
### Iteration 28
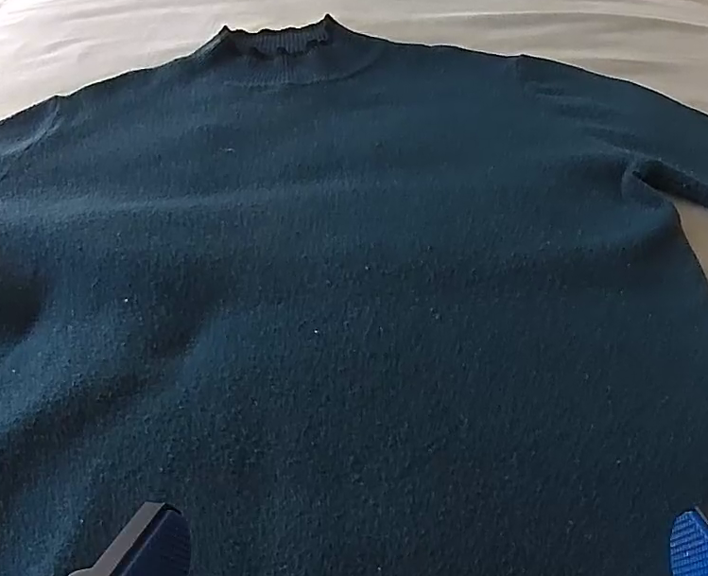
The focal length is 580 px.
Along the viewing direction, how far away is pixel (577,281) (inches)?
about 13 inches
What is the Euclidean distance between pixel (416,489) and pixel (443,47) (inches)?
about 17 inches
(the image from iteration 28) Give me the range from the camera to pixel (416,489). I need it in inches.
about 9 inches

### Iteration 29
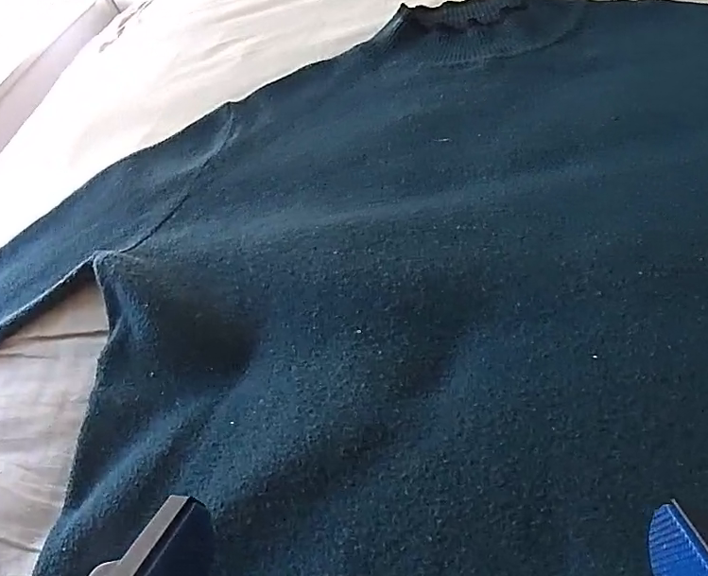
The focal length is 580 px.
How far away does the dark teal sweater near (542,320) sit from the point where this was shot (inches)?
about 10 inches

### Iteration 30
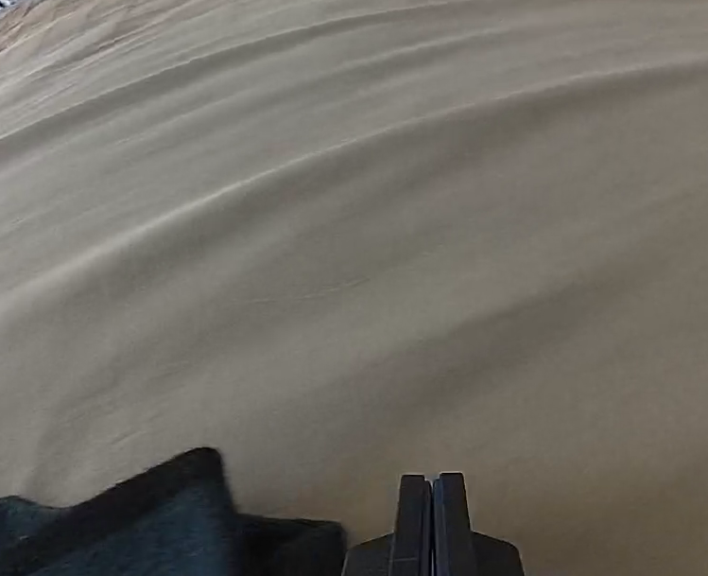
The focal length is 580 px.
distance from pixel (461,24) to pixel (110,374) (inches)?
about 11 inches
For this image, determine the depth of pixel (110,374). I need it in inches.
about 7 inches
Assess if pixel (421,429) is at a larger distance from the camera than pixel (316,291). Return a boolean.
false
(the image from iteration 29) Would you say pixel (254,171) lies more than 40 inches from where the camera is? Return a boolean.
false
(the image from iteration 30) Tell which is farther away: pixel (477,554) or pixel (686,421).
pixel (686,421)
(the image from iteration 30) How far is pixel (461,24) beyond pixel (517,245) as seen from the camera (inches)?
about 6 inches
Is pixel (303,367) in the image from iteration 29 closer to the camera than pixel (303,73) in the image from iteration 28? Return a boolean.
true
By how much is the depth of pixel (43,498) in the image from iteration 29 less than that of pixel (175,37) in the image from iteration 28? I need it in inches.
11 inches
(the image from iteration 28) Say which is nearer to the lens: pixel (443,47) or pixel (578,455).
pixel (578,455)
